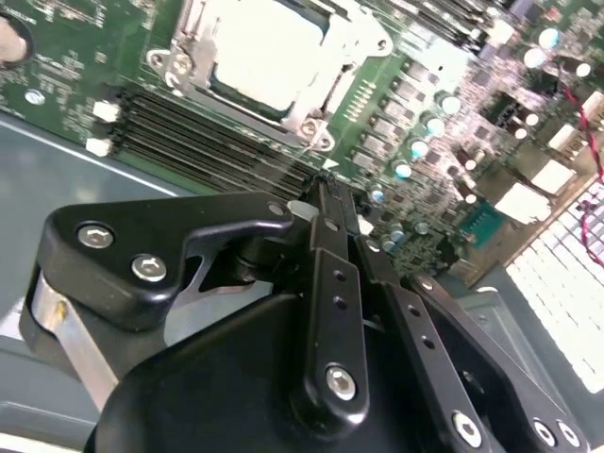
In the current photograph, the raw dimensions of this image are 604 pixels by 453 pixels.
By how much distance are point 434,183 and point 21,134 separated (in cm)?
23.0

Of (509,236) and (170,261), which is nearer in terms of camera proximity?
(170,261)

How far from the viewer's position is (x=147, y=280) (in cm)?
7.1

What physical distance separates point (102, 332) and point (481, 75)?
0.650 feet

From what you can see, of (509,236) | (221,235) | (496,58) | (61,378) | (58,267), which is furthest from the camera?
(509,236)

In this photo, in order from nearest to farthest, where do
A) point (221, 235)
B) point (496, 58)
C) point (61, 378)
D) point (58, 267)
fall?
point (58, 267), point (221, 235), point (61, 378), point (496, 58)

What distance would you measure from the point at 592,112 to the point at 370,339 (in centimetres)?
17.7

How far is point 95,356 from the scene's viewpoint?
0.067 m

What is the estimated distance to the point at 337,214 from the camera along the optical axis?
13.8 cm

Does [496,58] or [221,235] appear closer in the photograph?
[221,235]

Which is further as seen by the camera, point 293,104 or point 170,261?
point 293,104

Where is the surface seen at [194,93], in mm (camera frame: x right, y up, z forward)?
(-54, 66, 190)

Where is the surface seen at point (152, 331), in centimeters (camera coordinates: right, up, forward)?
(-3.0, -2.2, 7.4)

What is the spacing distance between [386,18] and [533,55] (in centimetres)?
7.2

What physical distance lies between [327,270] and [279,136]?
126mm

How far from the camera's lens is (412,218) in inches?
9.25

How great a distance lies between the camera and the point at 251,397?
6.3 cm

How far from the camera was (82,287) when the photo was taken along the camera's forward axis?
0.229ft

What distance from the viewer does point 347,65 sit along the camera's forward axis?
181 mm

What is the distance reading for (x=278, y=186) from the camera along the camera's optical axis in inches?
8.71

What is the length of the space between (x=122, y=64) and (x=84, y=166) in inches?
2.28

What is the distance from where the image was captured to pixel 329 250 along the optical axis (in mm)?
109

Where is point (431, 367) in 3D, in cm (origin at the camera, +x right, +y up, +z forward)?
(2.7, -3.0, 7.7)
